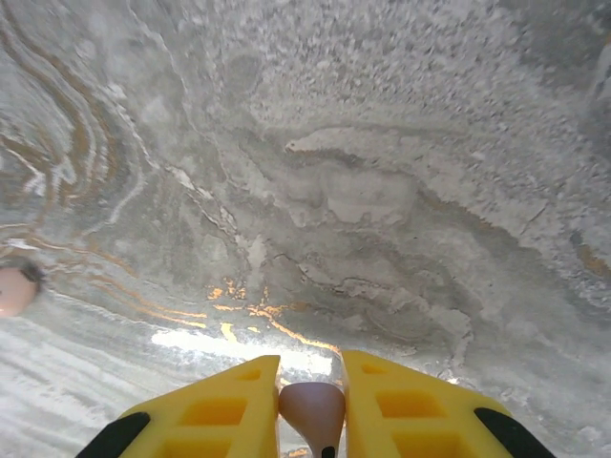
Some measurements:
what move, relative to the hand itself, reaches the pinkish-mauve earbud at pixel (x=312, y=411)
In millimetres, please. Answer in a sentence. -> The hand-frame displacement from the fingertips to the pinkish-mauve earbud at pixel (x=312, y=411) is 0 mm right, 1 mm down and 11 mm back.
